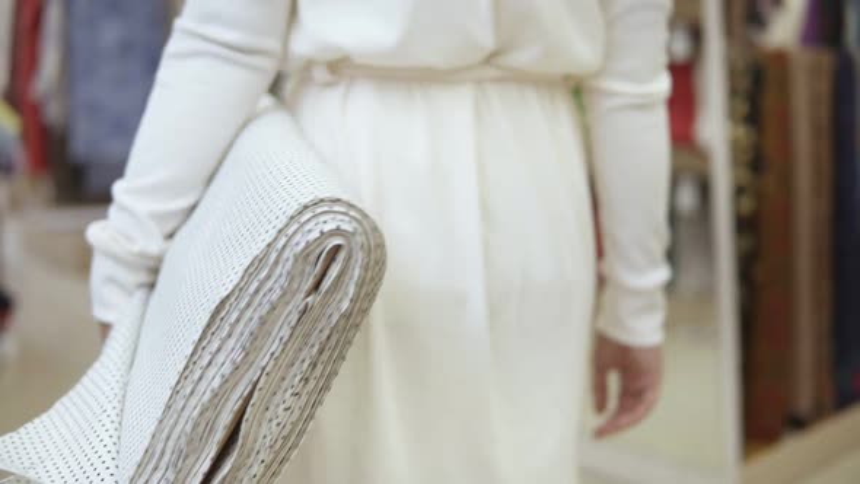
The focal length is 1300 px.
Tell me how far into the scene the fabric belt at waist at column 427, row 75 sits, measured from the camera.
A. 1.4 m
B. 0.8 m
A
